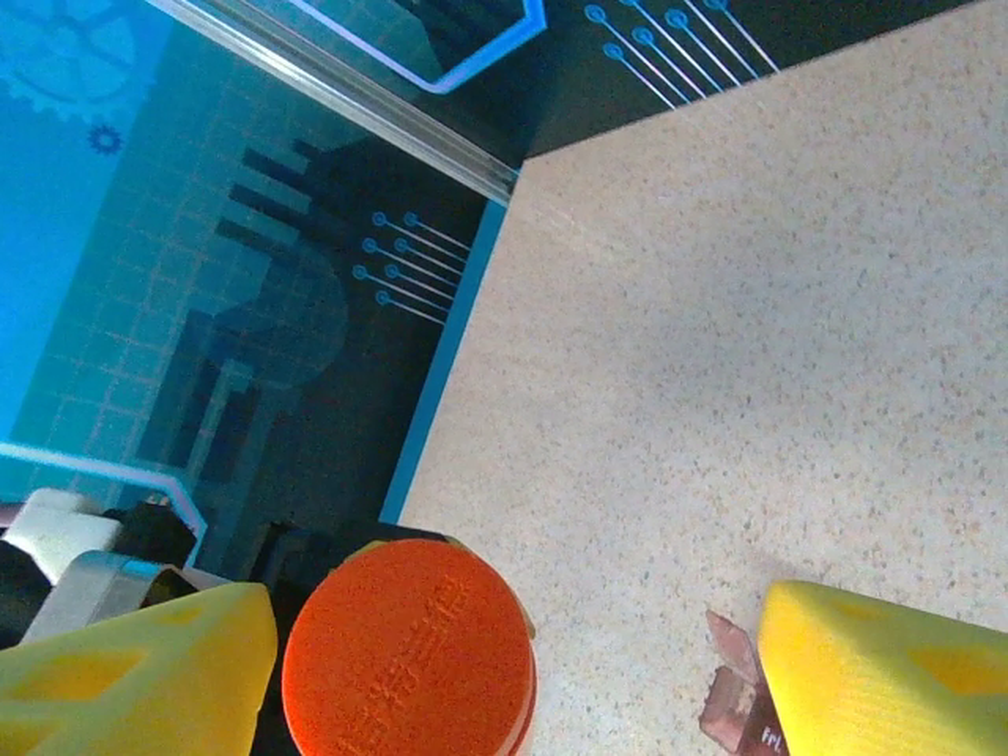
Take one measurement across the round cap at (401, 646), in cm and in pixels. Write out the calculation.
Physical span ≈ 4.8 cm
Opposite edges: (287, 646), (531, 646)
Span in pixels = 531 - 287 = 244 px
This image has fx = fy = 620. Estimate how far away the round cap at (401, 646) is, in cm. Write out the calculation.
Distance from the camera = focal length · physical span / span in pixels = 620 · 4.8 / 244 = 12.2 cm
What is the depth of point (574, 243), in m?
0.644
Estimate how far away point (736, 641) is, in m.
0.330
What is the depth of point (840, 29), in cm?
42.8
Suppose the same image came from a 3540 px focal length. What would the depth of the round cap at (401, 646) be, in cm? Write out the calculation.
Distance from the camera = focal length · physical span / span in pixels = 3540 · 4.8 / 244 = 69.6 cm
